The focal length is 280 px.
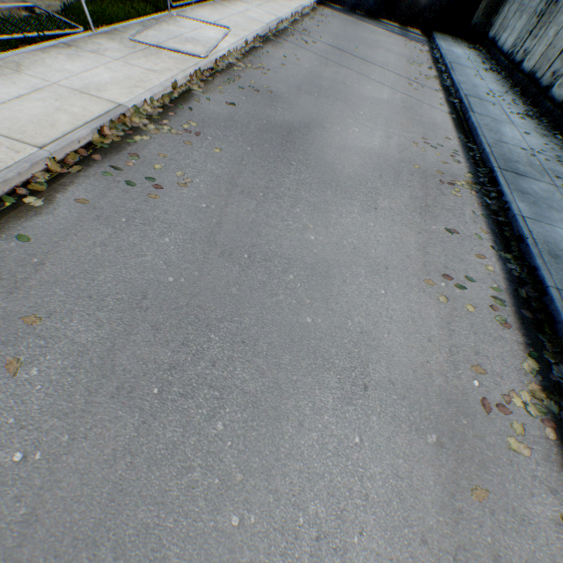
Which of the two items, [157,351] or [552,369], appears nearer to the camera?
[157,351]

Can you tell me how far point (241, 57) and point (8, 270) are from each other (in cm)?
908

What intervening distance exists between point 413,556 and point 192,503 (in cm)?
176

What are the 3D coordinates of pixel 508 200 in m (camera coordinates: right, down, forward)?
(4.62, -1.66, 5.74)

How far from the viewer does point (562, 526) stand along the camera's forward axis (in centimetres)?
250

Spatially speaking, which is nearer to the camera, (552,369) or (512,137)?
(552,369)

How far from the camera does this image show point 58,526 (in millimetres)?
1948

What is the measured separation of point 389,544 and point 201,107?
757 centimetres

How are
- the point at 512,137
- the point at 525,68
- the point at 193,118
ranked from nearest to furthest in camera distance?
the point at 193,118 → the point at 512,137 → the point at 525,68

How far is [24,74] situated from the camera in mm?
5277

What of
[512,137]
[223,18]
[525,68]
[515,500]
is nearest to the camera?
[515,500]

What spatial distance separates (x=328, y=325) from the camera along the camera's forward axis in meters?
3.35

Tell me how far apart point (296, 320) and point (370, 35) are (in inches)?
711

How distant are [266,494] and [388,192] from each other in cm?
517

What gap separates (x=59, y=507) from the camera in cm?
201

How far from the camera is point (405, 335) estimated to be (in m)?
3.46

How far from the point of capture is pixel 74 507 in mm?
2020

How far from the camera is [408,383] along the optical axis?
10.1 ft

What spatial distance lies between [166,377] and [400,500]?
2327mm

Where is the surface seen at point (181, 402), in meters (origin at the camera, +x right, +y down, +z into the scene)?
(-0.91, 1.10, 2.56)

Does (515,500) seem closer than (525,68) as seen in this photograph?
Yes

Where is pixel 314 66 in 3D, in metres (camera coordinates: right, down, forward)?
(1.12, -7.32, 9.59)

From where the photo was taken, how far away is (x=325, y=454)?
2514mm
